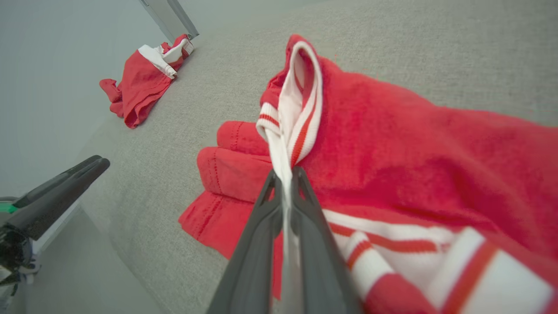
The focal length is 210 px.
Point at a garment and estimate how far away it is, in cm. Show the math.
Position in the image: (154, 63)
Edges: (110, 110), (190, 42)
Size in pixels = sqrt((190 - 110)**2 + (110 - 42)**2) = 105 px
Physical size ~ 20.1 cm
Distance = focal length * physical size / size in pixels = 210 * 20.1 / 105 = 40.2 cm
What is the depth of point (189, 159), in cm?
23.8
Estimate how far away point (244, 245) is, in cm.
6.6
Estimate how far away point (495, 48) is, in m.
0.16
